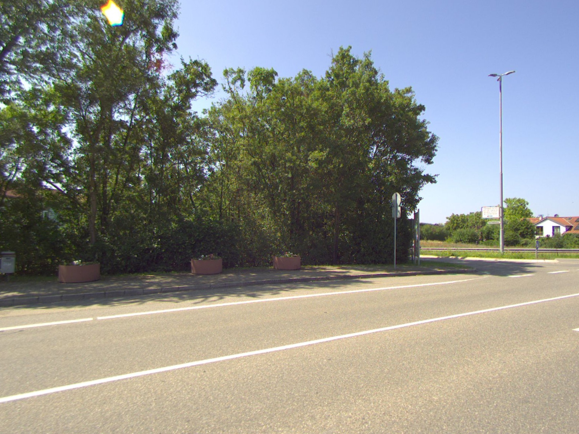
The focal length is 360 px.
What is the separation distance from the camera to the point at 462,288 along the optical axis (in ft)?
32.9

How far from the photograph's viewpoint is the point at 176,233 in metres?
14.2

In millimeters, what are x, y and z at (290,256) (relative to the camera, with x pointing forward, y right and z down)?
(15037, 1, 1582)

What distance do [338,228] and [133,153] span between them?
11.4 metres

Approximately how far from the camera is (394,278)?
12.5m

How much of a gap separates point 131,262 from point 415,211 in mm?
14250

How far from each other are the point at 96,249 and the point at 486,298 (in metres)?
12.5

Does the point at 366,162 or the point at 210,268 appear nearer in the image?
the point at 210,268

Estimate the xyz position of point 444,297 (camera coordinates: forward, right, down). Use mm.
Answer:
(8490, 3563, 1802)

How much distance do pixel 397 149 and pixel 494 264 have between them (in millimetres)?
7707

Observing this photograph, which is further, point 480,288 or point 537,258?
point 537,258

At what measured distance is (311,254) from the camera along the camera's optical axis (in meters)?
18.6

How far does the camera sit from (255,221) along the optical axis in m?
17.6

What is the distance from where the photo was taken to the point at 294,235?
18.4m

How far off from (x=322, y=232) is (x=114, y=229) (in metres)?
12.5

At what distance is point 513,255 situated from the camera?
24.7 meters

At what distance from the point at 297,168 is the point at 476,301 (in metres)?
10.2

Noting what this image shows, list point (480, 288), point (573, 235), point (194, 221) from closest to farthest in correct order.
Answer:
1. point (480, 288)
2. point (194, 221)
3. point (573, 235)

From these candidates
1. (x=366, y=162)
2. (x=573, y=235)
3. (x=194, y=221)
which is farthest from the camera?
(x=573, y=235)

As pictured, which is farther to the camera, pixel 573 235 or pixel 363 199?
pixel 573 235

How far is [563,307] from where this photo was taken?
7.33m

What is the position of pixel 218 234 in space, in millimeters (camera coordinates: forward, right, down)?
(15291, -3092, 711)

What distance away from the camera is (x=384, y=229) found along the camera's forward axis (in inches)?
773
